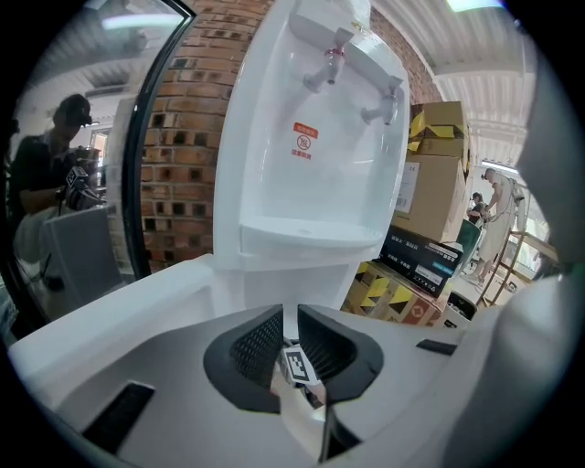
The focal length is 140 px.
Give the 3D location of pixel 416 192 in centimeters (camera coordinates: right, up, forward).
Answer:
(33.5, 10.8, 29.1)

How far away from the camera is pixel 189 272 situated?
12.3 centimetres

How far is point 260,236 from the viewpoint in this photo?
0.128m

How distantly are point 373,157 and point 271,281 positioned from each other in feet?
0.930

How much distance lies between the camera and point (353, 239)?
152 millimetres

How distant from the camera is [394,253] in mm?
417

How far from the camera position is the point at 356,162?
0.629 feet

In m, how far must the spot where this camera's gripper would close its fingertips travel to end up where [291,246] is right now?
0.055

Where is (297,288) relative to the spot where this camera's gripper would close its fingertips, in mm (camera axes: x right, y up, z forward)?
(2, -59, 154)

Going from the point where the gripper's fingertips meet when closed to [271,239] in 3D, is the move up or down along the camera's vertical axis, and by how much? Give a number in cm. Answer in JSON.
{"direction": "up", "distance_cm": 4.6}

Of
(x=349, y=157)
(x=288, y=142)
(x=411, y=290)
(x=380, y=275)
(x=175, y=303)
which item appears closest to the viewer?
(x=175, y=303)

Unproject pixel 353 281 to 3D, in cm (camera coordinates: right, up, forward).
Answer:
(23.4, -19.2, 48.7)

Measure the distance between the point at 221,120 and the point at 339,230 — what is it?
0.490m

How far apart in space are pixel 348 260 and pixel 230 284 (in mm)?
183

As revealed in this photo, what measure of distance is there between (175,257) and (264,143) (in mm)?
537

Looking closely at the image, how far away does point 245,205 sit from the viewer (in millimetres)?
133

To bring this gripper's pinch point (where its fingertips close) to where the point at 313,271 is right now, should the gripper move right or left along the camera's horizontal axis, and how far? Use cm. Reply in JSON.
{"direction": "right", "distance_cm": 3.2}

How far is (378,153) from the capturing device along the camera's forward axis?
0.200m

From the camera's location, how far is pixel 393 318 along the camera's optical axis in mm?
335

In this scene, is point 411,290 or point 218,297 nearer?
point 218,297

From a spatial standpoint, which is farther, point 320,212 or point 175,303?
point 320,212

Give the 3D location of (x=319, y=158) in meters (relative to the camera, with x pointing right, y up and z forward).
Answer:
(0.036, 0.097, 0.167)

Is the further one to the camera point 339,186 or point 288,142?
point 339,186

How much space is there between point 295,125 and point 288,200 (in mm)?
93

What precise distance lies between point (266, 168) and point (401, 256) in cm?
49.2

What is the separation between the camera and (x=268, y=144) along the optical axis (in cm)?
13.6

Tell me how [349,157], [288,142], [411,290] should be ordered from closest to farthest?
[288,142], [349,157], [411,290]
